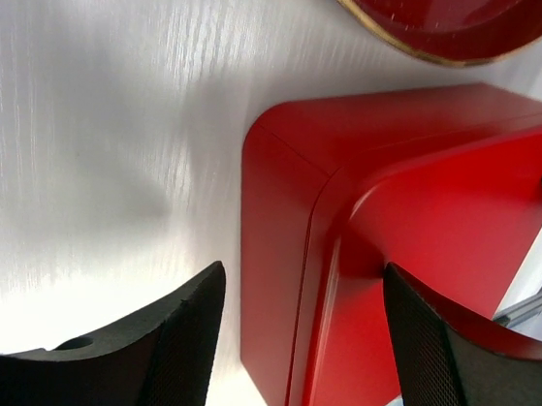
Along the approach direction, how far is the glossy round-cornered red lid past the fingertips? Use a full sentence.
The axial distance from the jaws to the glossy round-cornered red lid is 108 mm.
How far must the jaws travel forward to reach the level of the red box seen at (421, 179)? Use a full sentence.
Moving straight along its axis, the tool tip reaches the level of the red box after 15 mm.
To grab the glossy round-cornered red lid, do I steer left or right? Use a full sentence.
From the hand's current position, the glossy round-cornered red lid is to the right.
